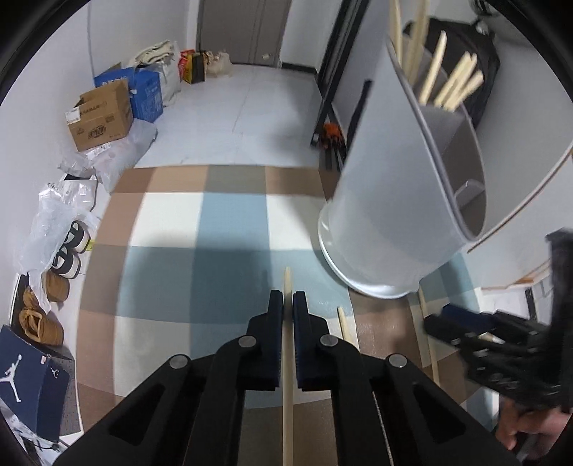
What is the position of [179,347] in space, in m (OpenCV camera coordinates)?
(-0.074, 0.072, 0.129)

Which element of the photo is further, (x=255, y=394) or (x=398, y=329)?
(x=398, y=329)

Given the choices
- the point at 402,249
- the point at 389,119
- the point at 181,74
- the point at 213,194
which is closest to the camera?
the point at 389,119

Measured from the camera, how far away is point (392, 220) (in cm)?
10.5

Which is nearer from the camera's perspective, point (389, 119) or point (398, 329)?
point (389, 119)

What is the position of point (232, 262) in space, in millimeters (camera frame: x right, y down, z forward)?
(-42, 15, 172)

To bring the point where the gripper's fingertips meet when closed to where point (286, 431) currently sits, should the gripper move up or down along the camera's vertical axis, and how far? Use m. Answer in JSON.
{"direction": "down", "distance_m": 0.075}

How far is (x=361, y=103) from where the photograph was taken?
44.6 centimetres

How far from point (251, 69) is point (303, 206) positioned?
2.14 metres

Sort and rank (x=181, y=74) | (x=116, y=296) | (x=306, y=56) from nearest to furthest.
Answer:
(x=116, y=296) → (x=181, y=74) → (x=306, y=56)

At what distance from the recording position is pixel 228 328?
0.14m

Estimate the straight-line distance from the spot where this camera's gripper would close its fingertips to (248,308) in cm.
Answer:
4.0

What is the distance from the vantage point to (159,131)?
877 mm

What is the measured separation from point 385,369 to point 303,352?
0.03m

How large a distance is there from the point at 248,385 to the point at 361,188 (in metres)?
0.11

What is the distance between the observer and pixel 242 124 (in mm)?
1006

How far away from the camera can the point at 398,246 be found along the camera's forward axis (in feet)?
0.37

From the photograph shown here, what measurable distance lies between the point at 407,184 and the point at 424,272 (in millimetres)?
74

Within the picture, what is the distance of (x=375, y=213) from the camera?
0.371 ft

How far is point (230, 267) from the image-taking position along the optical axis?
6.68 inches

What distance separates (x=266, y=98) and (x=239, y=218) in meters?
1.40

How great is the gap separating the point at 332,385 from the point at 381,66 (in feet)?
0.44

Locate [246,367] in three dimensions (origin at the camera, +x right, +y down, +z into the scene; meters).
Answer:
(-0.013, 0.041, 0.065)

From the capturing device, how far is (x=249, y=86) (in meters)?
1.31

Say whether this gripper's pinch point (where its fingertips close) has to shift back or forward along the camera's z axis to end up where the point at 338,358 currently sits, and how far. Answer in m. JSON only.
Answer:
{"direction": "back", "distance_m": 0.066}

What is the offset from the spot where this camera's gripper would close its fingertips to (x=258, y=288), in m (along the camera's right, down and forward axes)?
(-0.021, -0.001, 0.035)
